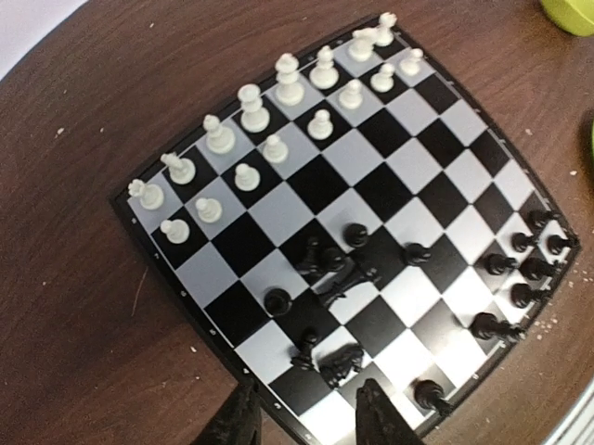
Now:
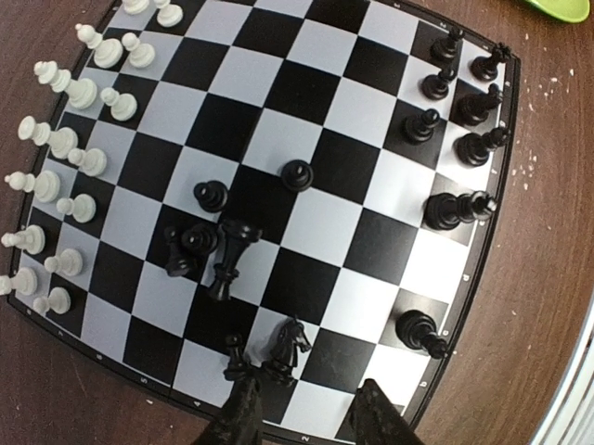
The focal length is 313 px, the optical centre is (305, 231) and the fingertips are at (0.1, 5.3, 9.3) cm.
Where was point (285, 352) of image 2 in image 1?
[345, 365]
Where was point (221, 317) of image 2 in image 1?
[311, 319]
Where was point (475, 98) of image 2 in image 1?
[540, 262]
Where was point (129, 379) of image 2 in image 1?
[200, 324]
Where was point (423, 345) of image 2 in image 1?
[433, 405]
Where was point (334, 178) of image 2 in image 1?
[434, 268]
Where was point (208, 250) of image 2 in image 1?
[332, 269]
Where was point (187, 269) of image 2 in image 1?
[311, 273]
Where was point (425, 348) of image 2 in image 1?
[434, 406]
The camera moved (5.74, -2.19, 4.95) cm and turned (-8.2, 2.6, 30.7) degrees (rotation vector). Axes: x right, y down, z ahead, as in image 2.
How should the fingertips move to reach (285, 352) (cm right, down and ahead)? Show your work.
Same point in image 1: (345, 365)
Lens distortion: too large to triangulate
Depth: about 14.0 cm
Right of the camera: about -1.0 cm
Down from the camera: about 5.7 cm
From the fingertips = (right, down, depth) - fingertips = (-1.0, 5.7, 14.0) - (0.1, 5.3, 9.3) = (-1.1, 0.4, 4.7) cm
Between the fingers? no
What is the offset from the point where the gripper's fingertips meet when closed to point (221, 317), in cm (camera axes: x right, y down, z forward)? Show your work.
Same point in image 1: (311, 319)
Lens distortion: small
Corrected for the turn = (311, 319) rotated by (8.2, -2.6, -30.7) degrees = (329, 263)
Disparity in x = 329 - 221 = 108 px
Pixels from centre = 329 - 305 = 24 px
Depth = (focal length * move right - pixels from centre * move ahead) / disparity = (313 * 5.74 - 24 * 4.95) / 108 = (1796.62 - 118.8) / 108 = 1677.82 / 108 = 15.5 cm
Right of the camera: about -4.4 cm
Down from the camera: about 4.5 cm
From the fingertips = (right, down, depth) - fingertips = (-4.4, 4.5, 15.5) - (0.1, 5.3, 9.3) = (-4.5, -0.8, 6.2) cm
Between the fingers? no
